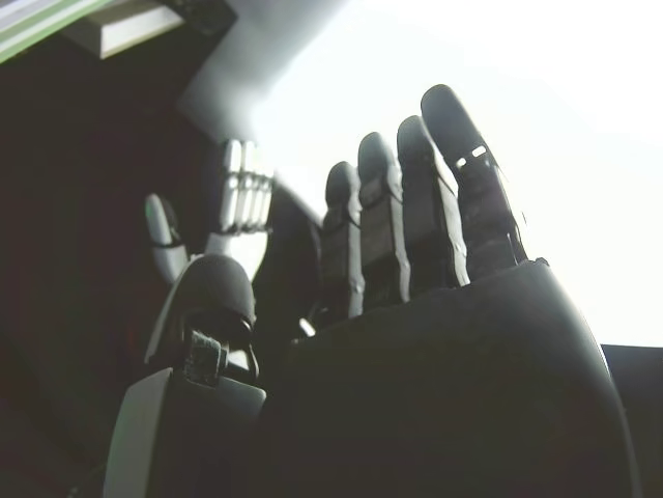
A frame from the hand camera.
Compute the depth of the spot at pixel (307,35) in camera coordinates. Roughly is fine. 46 cm
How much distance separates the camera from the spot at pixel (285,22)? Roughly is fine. 45 cm
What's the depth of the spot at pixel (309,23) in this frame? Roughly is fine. 44 cm
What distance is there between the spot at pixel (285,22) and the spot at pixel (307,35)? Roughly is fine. 3 cm
